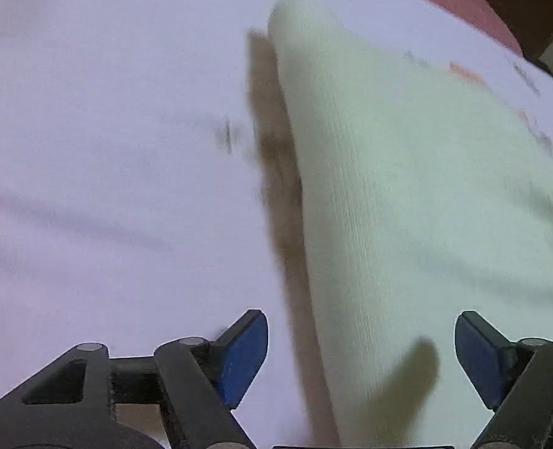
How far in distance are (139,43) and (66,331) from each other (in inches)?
6.92

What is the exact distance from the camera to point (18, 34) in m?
0.221

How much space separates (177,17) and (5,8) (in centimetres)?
11.8

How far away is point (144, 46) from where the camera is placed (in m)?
0.258

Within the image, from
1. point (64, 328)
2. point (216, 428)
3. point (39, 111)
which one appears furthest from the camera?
point (39, 111)

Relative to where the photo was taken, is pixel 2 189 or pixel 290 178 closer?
pixel 2 189

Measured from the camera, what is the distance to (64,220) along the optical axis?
0.185 metres

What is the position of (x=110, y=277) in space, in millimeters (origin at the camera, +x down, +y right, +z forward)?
(22, -69, 181)

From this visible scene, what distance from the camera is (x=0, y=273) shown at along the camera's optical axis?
0.527 feet

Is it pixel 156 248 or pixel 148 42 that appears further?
pixel 148 42

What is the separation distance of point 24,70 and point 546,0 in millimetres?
3535

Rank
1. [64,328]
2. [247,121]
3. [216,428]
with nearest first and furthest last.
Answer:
[216,428]
[64,328]
[247,121]

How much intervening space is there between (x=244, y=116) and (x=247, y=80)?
32 millimetres

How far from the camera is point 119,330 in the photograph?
0.172 m

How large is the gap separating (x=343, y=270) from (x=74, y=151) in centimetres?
13.8

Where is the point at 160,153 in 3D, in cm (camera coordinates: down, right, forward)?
(-3.5, -5.9, 22.4)

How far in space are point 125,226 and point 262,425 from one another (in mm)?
101

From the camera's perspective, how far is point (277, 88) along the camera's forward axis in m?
0.285

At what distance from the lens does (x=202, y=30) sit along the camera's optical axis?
28.7 centimetres

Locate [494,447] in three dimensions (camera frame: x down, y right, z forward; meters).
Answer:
(0.036, 0.033, 0.060)

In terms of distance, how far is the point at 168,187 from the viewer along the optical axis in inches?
8.50

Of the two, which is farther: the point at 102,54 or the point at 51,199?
the point at 102,54

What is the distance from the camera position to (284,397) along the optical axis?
18.0 centimetres
